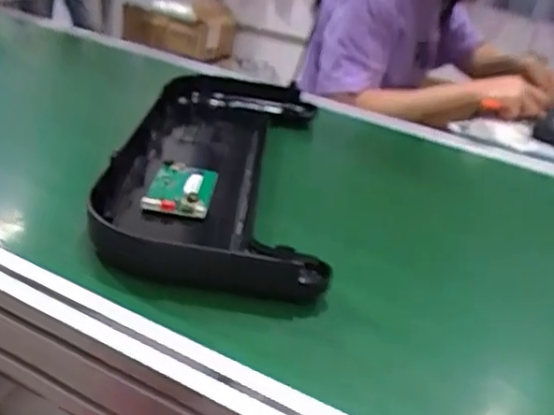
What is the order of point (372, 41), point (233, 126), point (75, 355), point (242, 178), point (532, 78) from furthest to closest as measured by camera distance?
point (532, 78) > point (372, 41) > point (233, 126) > point (242, 178) > point (75, 355)

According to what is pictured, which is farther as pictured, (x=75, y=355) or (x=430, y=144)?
(x=430, y=144)

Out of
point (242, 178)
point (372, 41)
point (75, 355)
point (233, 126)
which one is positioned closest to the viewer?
point (75, 355)

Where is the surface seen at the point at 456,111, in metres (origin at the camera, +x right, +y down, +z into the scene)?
(0.290, -0.155, 1.029)

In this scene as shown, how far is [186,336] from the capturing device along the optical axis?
448mm

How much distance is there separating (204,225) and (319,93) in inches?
24.58

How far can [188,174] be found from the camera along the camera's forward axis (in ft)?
2.197

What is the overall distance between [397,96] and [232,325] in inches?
25.93

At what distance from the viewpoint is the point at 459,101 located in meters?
0.990

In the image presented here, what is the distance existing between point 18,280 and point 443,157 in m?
0.667

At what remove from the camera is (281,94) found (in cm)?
95.2

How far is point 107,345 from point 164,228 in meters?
0.185

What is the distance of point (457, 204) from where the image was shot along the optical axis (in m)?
1.063

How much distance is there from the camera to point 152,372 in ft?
1.365

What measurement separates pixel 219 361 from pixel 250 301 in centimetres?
8.4

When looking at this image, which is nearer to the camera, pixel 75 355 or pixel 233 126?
pixel 75 355

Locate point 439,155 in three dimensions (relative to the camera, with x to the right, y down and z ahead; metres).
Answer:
(0.243, -0.078, 0.951)

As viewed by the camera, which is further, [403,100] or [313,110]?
[403,100]

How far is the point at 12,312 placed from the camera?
1.524ft

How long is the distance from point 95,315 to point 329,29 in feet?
2.816

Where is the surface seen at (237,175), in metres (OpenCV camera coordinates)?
(-0.047, -0.038, 0.735)

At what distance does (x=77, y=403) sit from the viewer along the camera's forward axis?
464mm

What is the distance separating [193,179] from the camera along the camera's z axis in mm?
660
